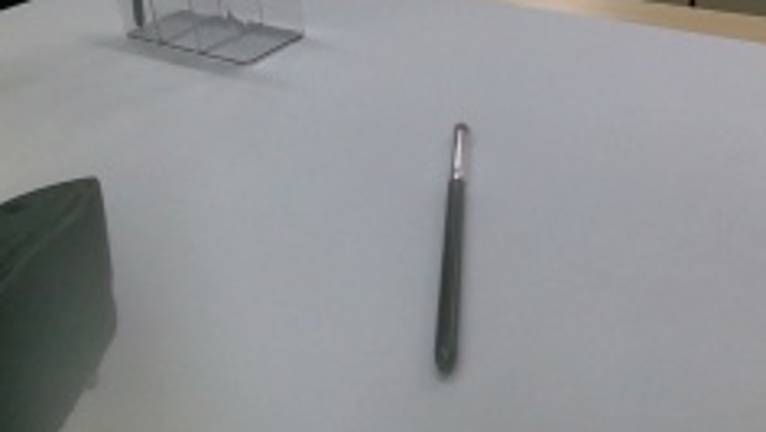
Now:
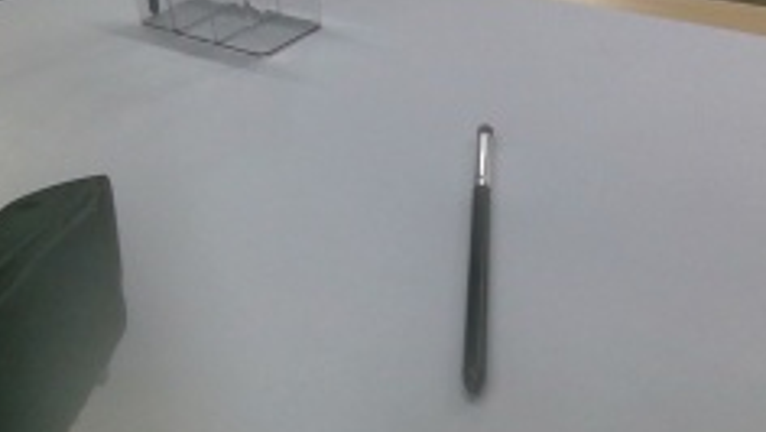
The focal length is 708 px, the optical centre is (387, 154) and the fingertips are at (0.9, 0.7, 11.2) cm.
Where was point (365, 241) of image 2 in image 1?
[343, 235]
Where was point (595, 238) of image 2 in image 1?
[570, 228]
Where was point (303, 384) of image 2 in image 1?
[281, 371]
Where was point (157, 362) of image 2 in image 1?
[143, 355]
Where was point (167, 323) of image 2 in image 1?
[153, 317]
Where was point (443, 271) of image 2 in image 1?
[418, 260]
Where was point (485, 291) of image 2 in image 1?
[459, 278]
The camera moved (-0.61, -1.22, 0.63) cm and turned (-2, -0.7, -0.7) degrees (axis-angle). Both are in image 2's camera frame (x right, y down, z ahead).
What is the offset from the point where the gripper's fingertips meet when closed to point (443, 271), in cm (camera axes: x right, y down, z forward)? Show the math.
Same point in image 1: (418, 260)
Lens distortion: small
Without the rotation = (418, 260) rotated by (2, 0.7, 0.7) degrees = (425, 235)
Parallax in y = 235 - 271 = -36 px
Pixels from centre = 235 - 154 = 81 px
Depth = (focal length * move down - pixels from centre * move ahead) / parallax = (708 * (-1.22) - 81 * 0.63) / (-36) = (-863.76 - 51.03) / (-36) = -914.79 / (-36) = 25.4 cm
Right of the camera = (x - centre x) * depth / focal length = (443 - 387) * 25.4 / 708 = 2.0 cm
Down from the camera = (y - centre y) * depth / focal length = (271 - 154) * 25.4 / 708 = 4.2 cm
From the fingertips = (right, down, depth) - fingertips = (2.0, 4.2, 25.4) - (0.9, 0.7, 11.2) = (1.1, 3.5, 14.2) cm
Between the fingers? no
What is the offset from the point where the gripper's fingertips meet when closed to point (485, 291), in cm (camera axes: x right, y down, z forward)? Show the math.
Same point in image 1: (459, 278)
Lens distortion: small
Without the rotation = (459, 278) rotated by (2, 0.7, 0.7) degrees = (466, 254)
Parallax in y = 254 - 291 = -37 px
Pixels from centre = 254 - 154 = 100 px
Depth = (focal length * move down - pixels from centre * move ahead) / parallax = (708 * (-1.22) - 100 * 0.63) / (-37) = (-863.76 - 63) / (-37) = -926.76 / (-37) = 25.0 cm
Right of the camera = (x - centre x) * depth / focal length = (485 - 387) * 25.0 / 708 = 3.5 cm
Down from the camera = (y - centre y) * depth / focal length = (291 - 154) * 25.0 / 708 = 4.8 cm
From the fingertips = (right, down, depth) - fingertips = (3.5, 4.8, 25.0) - (0.9, 0.7, 11.2) = (2.6, 4.1, 13.8) cm
Between the fingers? no
